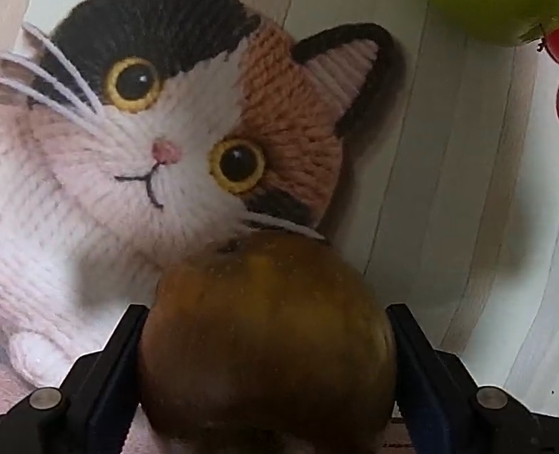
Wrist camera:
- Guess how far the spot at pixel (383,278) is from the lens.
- 137 millimetres
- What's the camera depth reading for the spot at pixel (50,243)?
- 120 millimetres
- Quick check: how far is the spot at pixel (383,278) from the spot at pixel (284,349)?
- 68 millimetres
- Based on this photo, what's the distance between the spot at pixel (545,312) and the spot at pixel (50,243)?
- 181 millimetres
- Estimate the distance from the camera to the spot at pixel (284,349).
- 78 millimetres
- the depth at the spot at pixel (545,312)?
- 151 millimetres
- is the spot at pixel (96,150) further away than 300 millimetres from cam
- No
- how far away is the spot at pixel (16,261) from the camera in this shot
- 119 millimetres
